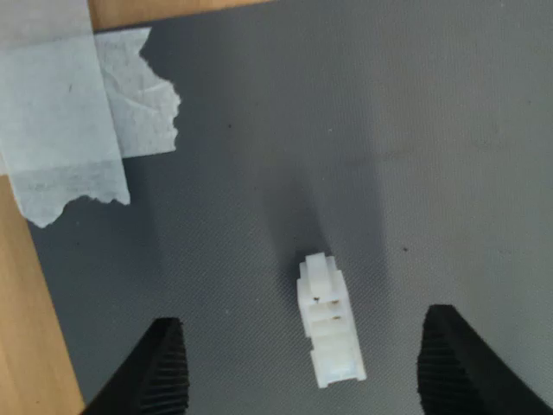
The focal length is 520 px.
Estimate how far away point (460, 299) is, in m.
0.149
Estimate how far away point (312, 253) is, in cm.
14.4
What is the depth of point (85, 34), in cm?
12.8
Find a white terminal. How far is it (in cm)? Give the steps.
Position in the image: (328, 328)
Endpoints: (313, 254), (341, 381)
Span in pixels = √((341 − 313)² + (381 − 254)²) = 130 px
Actual span ≈ 3.2 cm
Depth = focal length × actual span / span in pixels = 520 × 3.2 / 130 = 12.8 cm
